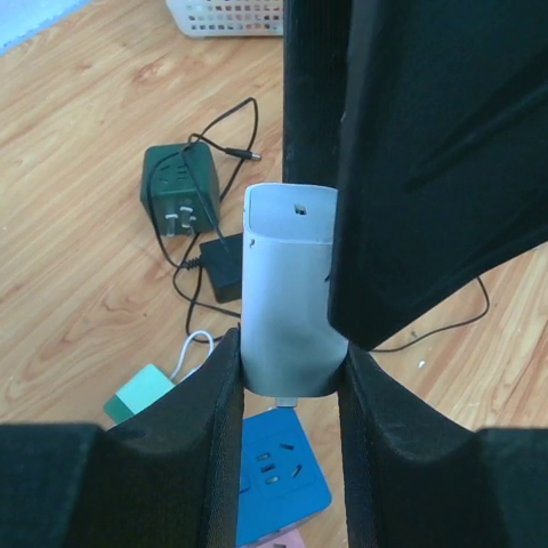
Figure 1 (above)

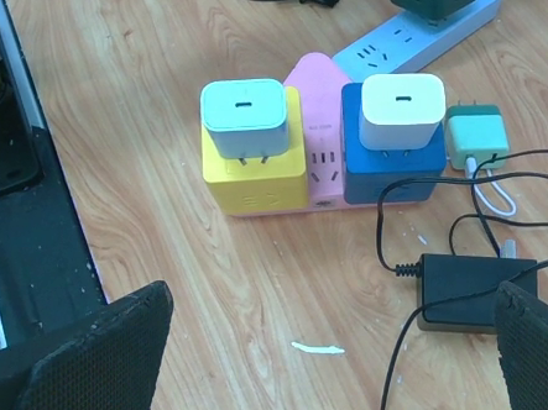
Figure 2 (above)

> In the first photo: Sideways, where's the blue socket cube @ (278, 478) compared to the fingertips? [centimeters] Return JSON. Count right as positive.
{"right_cm": -1.1}
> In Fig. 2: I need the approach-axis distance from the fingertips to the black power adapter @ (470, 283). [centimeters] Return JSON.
{"value_cm": 10.3}
